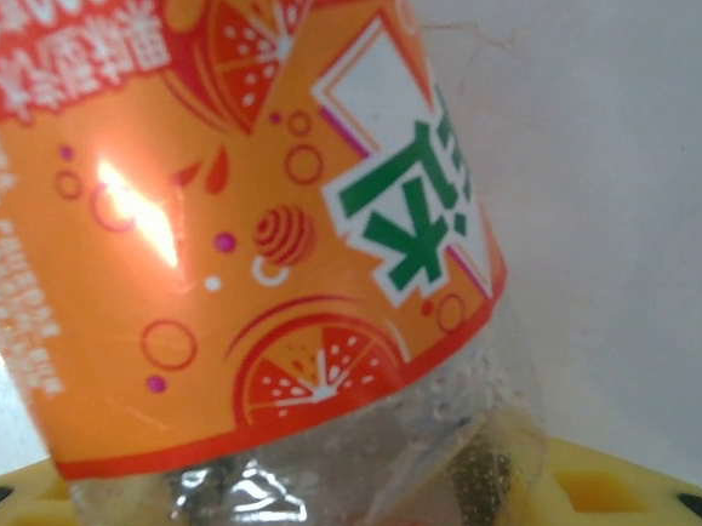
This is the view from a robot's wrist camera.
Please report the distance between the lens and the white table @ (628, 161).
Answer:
8.9 centimeters
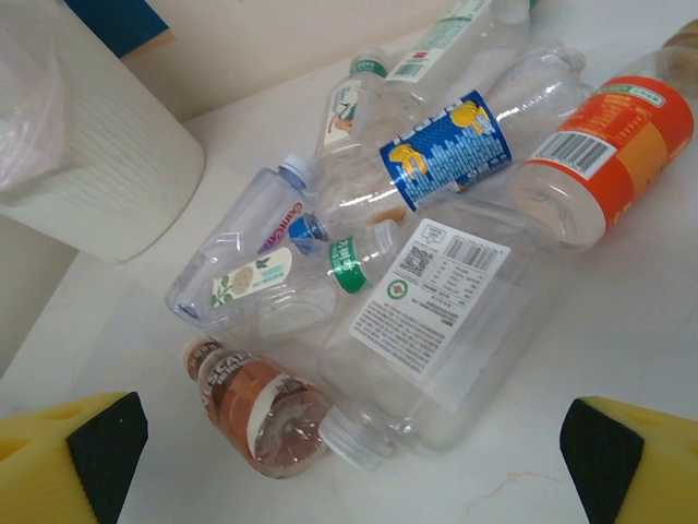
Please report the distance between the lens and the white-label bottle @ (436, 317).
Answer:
22.7 centimeters
